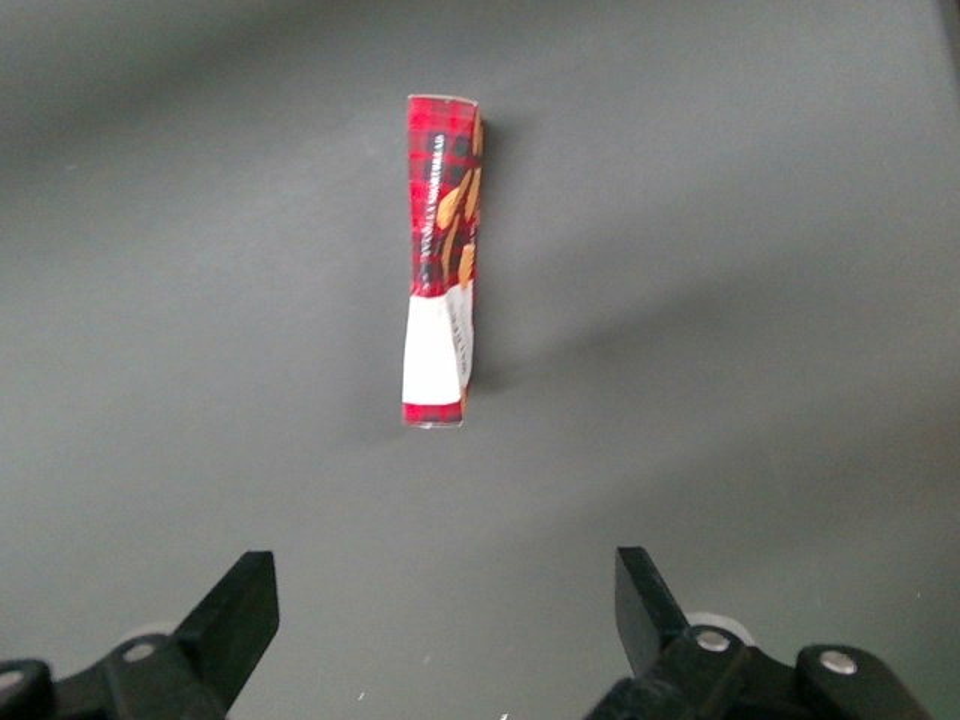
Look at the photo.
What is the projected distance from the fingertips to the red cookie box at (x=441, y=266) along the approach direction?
Roughly 0.232 metres.
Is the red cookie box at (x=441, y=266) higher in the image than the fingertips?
Yes.
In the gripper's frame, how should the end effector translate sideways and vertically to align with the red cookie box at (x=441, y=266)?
Left by 0.014 metres, then up by 0.081 metres.
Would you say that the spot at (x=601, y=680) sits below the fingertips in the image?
Yes.
